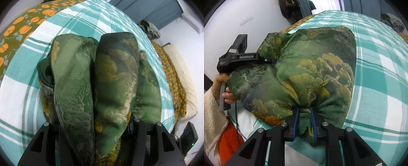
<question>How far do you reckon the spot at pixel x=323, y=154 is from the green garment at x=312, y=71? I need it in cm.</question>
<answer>~12.2 cm</answer>
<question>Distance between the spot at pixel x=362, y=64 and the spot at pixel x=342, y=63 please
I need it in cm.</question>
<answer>~10.0 cm</answer>
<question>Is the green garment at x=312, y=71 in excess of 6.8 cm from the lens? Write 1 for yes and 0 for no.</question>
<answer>1</answer>
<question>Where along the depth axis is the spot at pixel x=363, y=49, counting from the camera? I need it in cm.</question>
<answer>~18.2 cm</answer>
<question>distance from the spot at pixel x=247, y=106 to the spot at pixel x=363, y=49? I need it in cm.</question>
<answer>~35.0 cm</answer>
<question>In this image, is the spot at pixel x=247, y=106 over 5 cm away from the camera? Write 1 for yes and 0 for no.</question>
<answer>1</answer>
